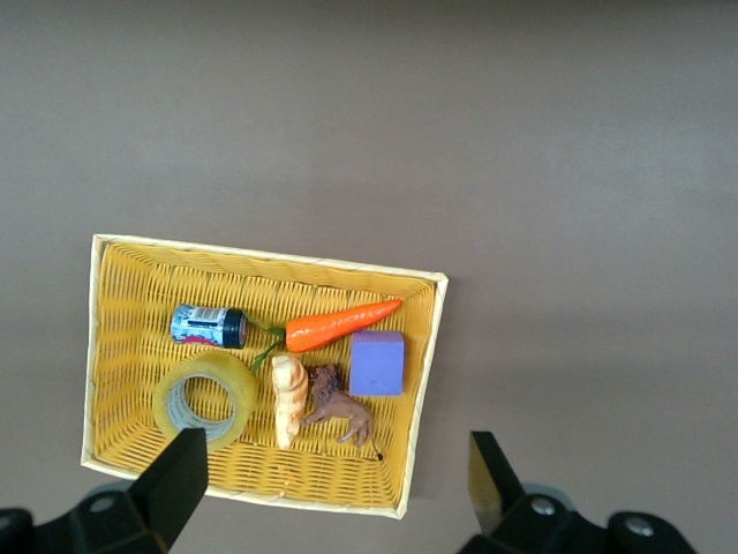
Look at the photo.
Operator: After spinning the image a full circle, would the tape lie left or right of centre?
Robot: left
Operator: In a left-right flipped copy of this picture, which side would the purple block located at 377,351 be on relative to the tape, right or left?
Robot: left
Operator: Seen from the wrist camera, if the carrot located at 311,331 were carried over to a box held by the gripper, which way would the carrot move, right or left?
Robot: right
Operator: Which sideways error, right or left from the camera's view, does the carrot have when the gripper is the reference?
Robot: left
